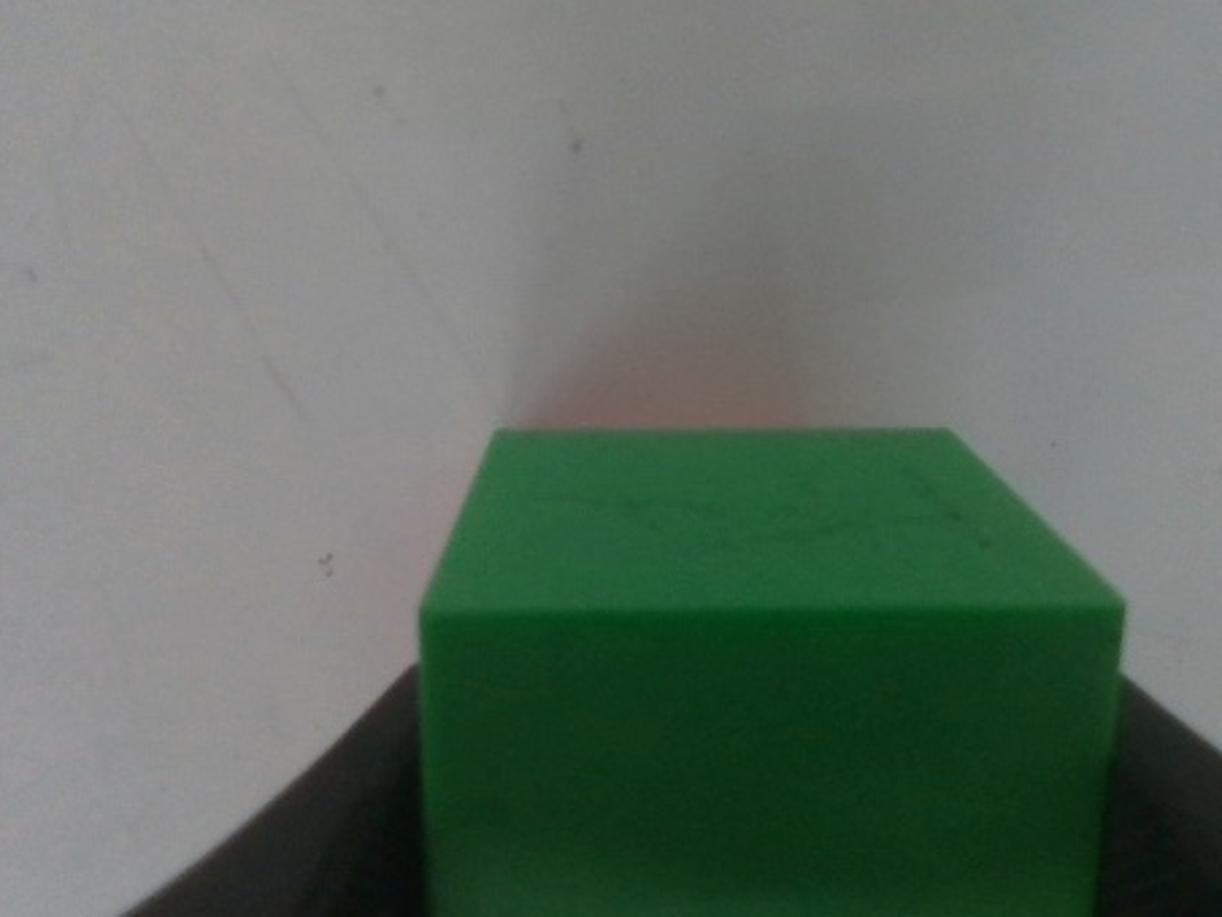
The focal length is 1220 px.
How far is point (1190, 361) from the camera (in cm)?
19.9
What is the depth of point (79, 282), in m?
0.181
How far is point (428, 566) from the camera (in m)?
0.192
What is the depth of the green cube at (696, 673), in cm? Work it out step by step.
Physical span ~ 5.8 cm
Edge pixels: (423, 673), (1120, 673)
Apparent span = 1120 - 423 = 697 px
Depth = focal length * physical span / apparent span = 1220 * 5.8 / 697 = 10.2 cm
